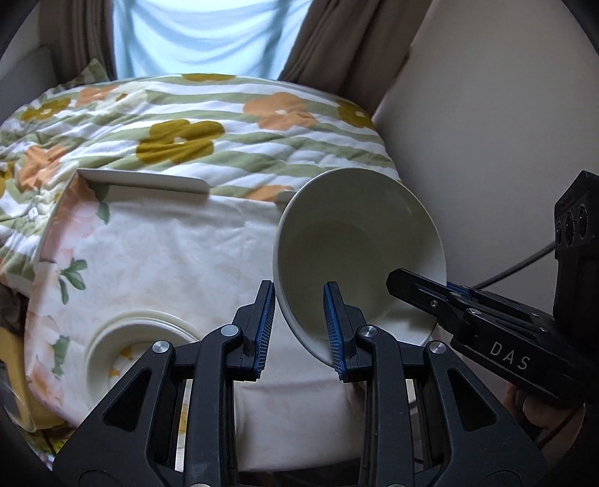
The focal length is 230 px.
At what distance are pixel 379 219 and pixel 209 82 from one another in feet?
3.228

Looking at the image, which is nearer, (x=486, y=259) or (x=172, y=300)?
(x=172, y=300)

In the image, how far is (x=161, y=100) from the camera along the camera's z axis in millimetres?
660

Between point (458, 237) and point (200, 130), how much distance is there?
904 millimetres

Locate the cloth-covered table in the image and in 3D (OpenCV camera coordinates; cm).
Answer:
(187, 255), at (-14.2, 3.2, 26.2)

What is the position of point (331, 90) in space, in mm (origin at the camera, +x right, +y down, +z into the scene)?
(166, -757, 1082)

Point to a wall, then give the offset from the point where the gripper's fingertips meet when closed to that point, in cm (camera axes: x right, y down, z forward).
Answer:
(487, 150), offset (57.6, -28.0, 37.6)

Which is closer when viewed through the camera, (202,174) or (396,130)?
(202,174)

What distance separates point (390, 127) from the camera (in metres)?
1.012

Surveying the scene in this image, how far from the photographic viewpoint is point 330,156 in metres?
0.742

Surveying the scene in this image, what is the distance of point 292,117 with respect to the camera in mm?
787

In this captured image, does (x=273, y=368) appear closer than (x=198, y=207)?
Yes

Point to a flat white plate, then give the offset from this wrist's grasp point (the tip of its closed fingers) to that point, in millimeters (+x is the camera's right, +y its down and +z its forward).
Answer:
(132, 348), offset (-176, 90, 37)

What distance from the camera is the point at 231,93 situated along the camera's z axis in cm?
76.9

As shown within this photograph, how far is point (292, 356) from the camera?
0.236 m

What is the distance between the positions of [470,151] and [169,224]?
0.834m

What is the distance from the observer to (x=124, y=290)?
0.212 meters

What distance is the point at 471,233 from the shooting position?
0.581m

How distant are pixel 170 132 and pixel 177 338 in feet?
2.091

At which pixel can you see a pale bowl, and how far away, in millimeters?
(359,240), 143 millimeters

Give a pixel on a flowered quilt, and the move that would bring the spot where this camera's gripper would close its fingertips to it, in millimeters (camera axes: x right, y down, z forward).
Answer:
(210, 124), offset (-296, -376, 518)

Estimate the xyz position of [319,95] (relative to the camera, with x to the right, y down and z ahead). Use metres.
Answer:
(0.086, -0.620, 0.935)
